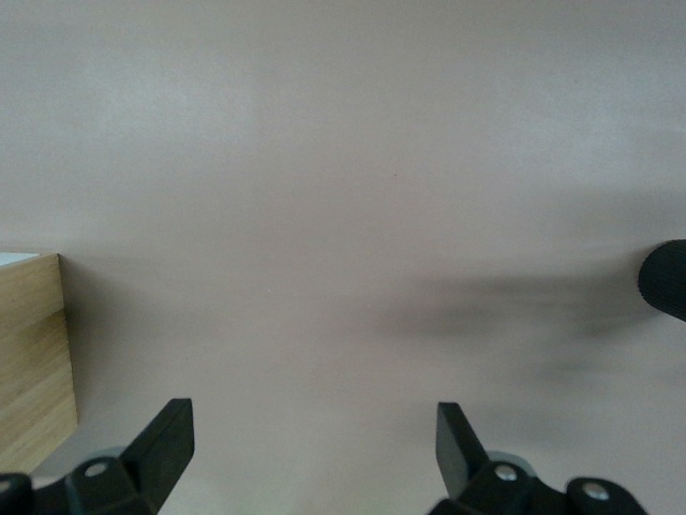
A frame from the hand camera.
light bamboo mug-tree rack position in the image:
No light bamboo mug-tree rack in this image
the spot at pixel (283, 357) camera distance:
0.559 metres
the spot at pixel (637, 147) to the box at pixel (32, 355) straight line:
0.769 metres
